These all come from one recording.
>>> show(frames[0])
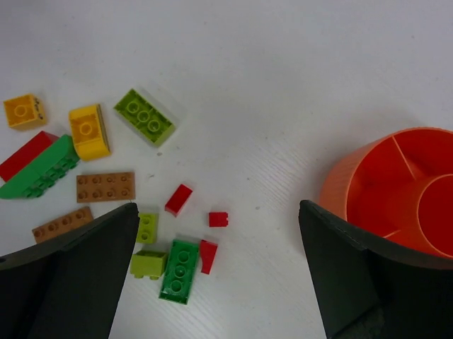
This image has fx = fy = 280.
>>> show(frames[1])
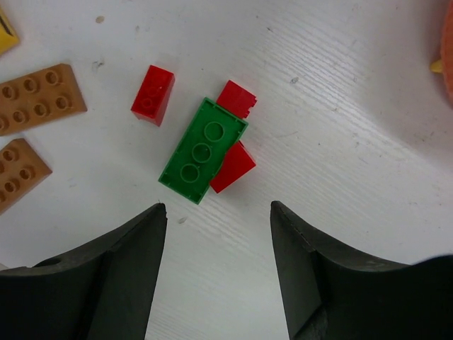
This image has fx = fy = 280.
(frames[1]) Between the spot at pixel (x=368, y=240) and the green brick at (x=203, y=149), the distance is 13 centimeters.
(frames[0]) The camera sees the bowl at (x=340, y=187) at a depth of 25 centimeters.
